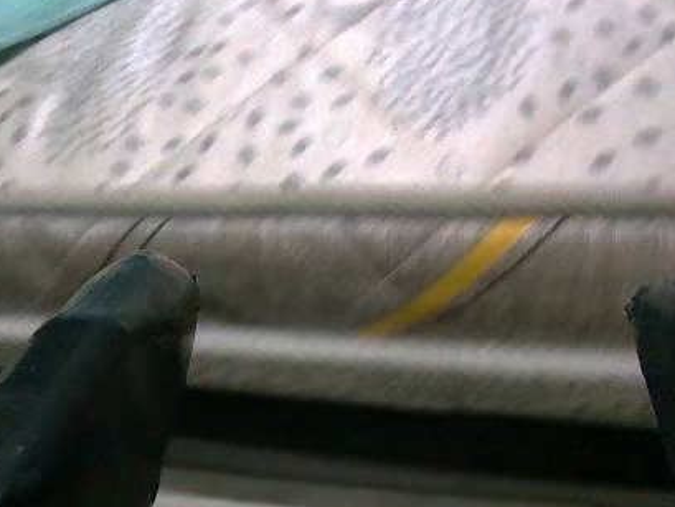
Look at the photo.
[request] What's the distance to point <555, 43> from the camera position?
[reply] 25.8 cm
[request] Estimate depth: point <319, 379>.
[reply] 31.9 cm
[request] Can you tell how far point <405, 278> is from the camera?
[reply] 25.0 cm
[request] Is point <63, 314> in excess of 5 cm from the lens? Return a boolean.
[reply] True
